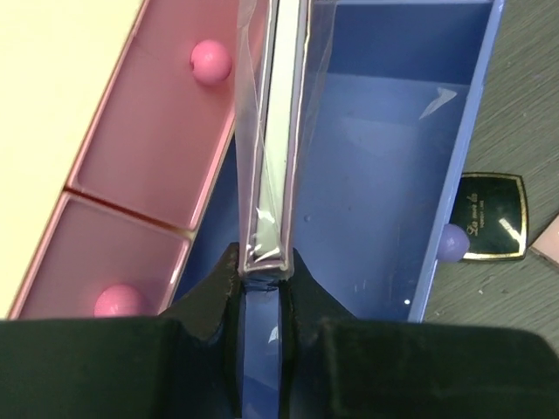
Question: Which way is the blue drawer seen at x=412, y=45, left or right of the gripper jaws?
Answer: right

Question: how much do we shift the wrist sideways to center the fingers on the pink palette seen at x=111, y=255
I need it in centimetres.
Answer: left 6.2 cm

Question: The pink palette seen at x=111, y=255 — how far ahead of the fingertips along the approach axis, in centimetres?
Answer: 0.6 cm

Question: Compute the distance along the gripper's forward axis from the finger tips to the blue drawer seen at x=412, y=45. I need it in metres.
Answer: 0.131 m

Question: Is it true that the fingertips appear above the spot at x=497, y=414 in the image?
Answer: yes

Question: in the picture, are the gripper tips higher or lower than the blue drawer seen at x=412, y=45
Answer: lower

